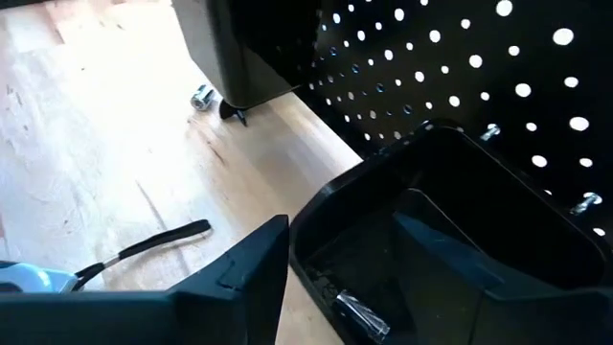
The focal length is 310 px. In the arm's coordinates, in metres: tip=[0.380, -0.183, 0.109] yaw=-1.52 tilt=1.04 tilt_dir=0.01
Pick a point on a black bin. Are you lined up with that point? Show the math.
Black bin: pixel (421, 230)
Spot straight below the gripper: (324, 284)
Error right in the image ≈ 0.019 m
Error up in the image ≈ -0.011 m, ignoring height (the point only appears above the landing spot because of the viewpoint)
Image right, in the arm's axes = (cos(yaw), sin(yaw)) = (cos(-1.52), sin(-1.52)) = (0.051, -0.999)
Image up, in the arm's axes = (-sin(yaw), cos(yaw)) = (0.999, 0.051)
Move = error right × image right + error up × image up = 0.019 × (0.051, -0.999) + (-0.011) × (0.999, 0.051) = (-0.010, -0.020) m
New position = tip + move = (0.380, -0.183) + (-0.010, -0.020) = (0.370, -0.203) m
Distance to move = √((-0.010)² + (-0.020)²) = 0.022 m
Lined up (within 0.02 m)? 0.022 ≥ 0.02, so no
